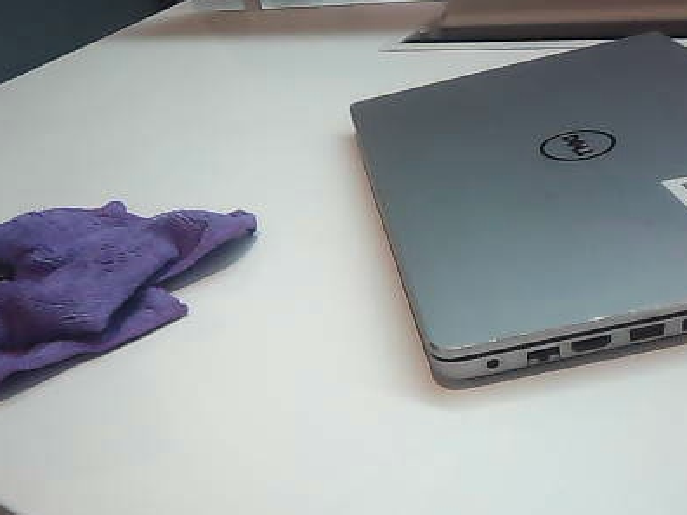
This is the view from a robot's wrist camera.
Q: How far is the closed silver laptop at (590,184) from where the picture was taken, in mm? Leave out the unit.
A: 417
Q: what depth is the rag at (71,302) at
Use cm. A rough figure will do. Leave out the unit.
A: 41
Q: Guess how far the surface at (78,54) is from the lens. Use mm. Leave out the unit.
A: 1065
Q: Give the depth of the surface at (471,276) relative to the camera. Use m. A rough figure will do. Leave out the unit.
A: 0.36
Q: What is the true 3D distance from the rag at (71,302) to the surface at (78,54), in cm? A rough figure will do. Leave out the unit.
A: 75
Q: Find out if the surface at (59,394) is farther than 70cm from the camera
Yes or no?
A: no
